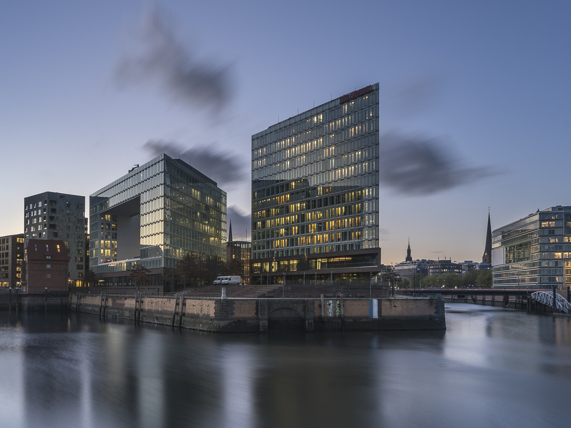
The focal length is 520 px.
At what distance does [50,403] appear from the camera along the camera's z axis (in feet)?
105

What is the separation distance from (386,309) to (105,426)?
4830 cm

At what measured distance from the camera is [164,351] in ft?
175

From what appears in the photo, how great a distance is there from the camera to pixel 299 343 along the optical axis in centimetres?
5681

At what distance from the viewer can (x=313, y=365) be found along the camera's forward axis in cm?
4377

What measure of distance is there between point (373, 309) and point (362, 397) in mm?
37288

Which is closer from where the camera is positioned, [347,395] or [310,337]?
[347,395]

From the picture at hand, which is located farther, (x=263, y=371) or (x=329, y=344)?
(x=329, y=344)

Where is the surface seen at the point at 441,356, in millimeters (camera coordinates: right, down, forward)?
(15355, 14142, 50265)

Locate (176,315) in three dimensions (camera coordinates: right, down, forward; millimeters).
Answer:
(-16054, 15139, 77565)

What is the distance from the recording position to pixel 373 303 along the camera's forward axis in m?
69.3

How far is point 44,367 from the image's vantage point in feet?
151

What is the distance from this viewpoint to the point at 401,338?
6256cm

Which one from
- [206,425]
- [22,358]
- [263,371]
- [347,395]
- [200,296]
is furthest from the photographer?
[200,296]

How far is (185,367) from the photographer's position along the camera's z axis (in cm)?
4425

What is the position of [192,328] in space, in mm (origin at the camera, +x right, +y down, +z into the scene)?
(-12811, 16041, 72590)

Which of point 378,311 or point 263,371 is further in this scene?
point 378,311

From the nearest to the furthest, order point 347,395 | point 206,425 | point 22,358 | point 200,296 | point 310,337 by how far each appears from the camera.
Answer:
point 206,425, point 347,395, point 22,358, point 310,337, point 200,296

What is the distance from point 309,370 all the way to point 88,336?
42.0 meters

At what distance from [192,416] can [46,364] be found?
2521cm

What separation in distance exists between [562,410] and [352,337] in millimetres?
34575

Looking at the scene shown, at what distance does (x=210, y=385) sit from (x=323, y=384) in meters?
8.07

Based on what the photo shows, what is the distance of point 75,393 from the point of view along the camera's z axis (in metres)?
34.7
